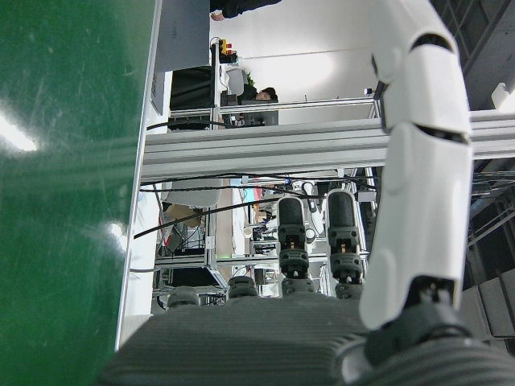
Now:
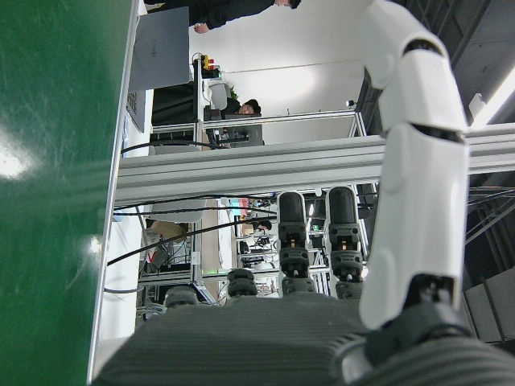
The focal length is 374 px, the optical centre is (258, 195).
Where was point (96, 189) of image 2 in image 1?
[120, 160]
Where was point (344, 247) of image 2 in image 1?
moved
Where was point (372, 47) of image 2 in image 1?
moved
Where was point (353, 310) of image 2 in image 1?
on the gripper
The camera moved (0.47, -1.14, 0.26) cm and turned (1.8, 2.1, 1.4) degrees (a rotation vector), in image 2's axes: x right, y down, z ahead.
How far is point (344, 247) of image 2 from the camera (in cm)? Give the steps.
Same point in image 1: it moved, so can't triangulate
Estimated depth: about 22.4 cm
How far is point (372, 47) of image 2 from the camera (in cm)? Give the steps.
Same point in image 1: it moved, so can't triangulate
Estimated depth: about 9.7 cm
